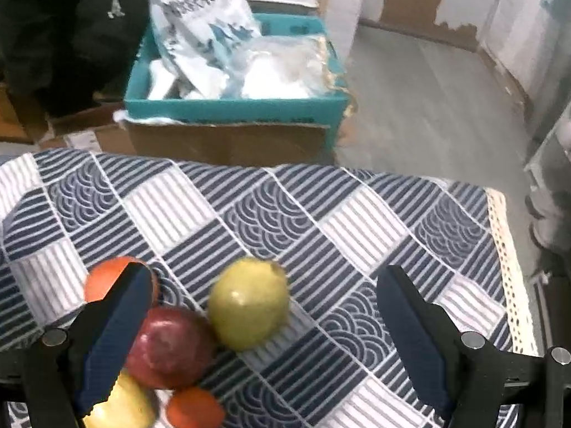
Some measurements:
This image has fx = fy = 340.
Question: Across, is the yellow fruit at [249, 295] bigger than 10 cm?
a: Yes
b: No
Answer: b

Question: Between the yellow fruit at [249, 295] and the red apple at [172, 353], what's closest to the camera?
a: the red apple
b: the yellow fruit
Answer: a

